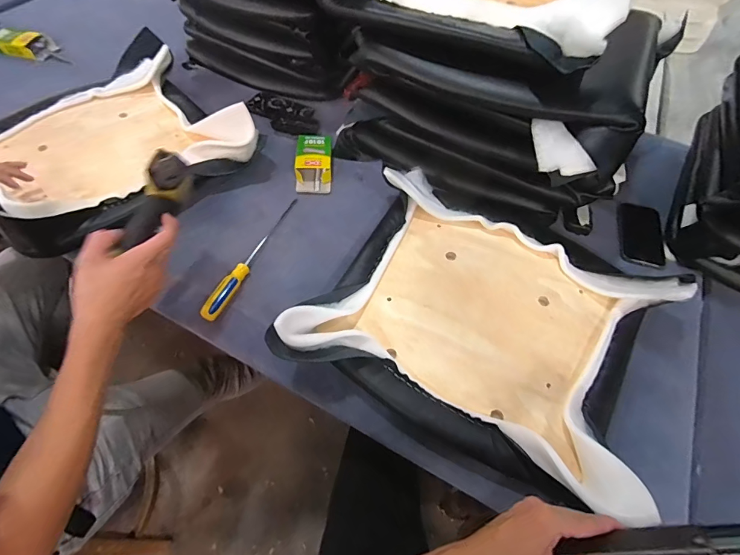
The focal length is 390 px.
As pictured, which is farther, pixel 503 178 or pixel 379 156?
pixel 379 156

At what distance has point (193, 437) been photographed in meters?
1.381

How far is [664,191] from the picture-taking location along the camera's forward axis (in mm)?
888

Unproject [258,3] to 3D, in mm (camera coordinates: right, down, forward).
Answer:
(-244, -600, 849)

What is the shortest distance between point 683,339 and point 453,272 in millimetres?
425

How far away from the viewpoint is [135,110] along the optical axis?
903 millimetres

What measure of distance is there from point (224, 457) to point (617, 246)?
1257 millimetres

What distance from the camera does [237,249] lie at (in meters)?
0.745

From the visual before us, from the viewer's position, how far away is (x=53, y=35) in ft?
3.777

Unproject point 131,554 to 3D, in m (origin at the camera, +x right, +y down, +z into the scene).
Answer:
(-0.607, 0.705, 0.989)

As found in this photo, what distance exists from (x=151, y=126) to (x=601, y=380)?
3.336ft

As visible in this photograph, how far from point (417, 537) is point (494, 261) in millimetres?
484

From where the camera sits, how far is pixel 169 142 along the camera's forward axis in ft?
2.807

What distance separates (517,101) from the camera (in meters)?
0.645

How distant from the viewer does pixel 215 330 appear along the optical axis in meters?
0.651

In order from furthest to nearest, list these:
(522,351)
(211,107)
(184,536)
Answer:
(184,536) → (211,107) → (522,351)

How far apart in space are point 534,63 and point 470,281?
35.3 cm

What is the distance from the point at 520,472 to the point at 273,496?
38.78 inches

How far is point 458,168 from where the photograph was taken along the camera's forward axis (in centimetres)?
82.5

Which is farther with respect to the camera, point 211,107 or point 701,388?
point 211,107

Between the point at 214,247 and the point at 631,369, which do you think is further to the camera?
the point at 214,247

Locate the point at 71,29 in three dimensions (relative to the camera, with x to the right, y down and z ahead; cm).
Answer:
(-90.3, -74.9, 117.3)

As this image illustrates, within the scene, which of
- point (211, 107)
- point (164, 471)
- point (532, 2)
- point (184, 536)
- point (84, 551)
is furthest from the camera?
point (164, 471)
